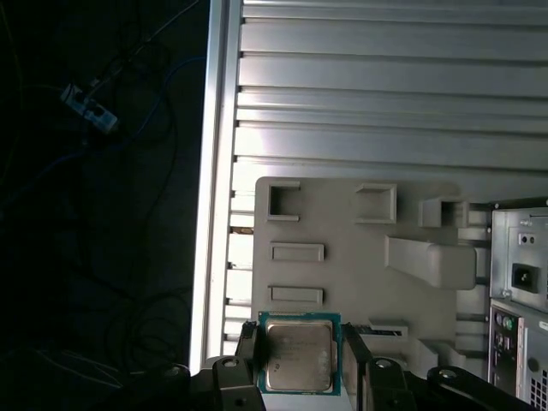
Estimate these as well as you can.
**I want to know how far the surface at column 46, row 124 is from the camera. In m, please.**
The depth is 1.27 meters.

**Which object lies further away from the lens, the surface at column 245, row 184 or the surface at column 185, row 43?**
The surface at column 185, row 43 is deeper.

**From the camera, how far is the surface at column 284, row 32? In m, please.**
0.38 meters, roughly.

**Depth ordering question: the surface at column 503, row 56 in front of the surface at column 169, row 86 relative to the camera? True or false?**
true

